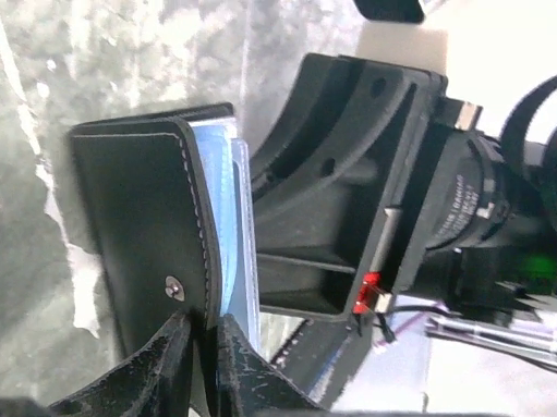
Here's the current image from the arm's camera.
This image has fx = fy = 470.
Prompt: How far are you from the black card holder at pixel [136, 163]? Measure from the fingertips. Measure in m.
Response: About 0.053 m.

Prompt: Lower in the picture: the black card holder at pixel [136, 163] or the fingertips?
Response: The fingertips.

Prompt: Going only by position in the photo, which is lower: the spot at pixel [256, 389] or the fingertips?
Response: The spot at pixel [256, 389].

